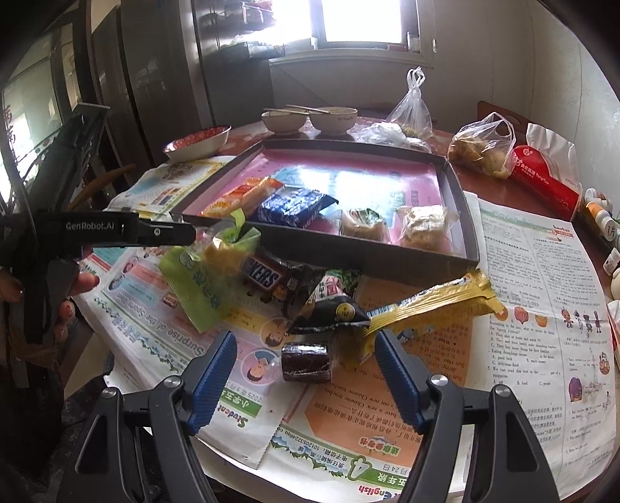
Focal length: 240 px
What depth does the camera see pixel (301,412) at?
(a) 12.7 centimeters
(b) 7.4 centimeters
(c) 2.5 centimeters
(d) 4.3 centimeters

a

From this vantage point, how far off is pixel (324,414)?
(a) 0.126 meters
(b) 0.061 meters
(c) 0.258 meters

a

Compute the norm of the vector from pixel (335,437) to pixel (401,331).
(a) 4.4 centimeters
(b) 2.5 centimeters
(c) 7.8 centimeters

c

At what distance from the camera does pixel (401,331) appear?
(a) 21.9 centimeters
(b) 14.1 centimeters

b

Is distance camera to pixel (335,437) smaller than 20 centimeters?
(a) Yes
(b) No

a

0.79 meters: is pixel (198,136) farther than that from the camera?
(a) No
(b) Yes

a

